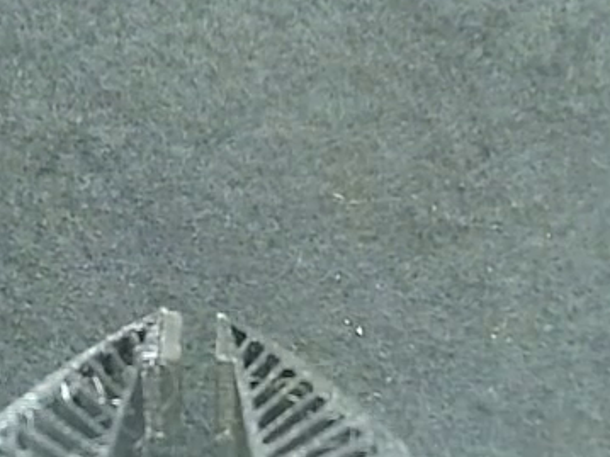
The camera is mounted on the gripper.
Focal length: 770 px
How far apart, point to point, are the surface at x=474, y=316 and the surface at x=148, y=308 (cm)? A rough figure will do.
6 centimeters

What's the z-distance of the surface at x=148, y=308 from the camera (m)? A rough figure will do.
0.14 meters

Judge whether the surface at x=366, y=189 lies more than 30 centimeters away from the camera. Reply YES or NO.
NO

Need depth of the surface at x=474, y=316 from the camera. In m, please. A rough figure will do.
0.15 meters

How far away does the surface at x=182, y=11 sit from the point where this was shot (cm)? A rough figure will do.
16 centimeters

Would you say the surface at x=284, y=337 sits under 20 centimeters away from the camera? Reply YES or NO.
YES

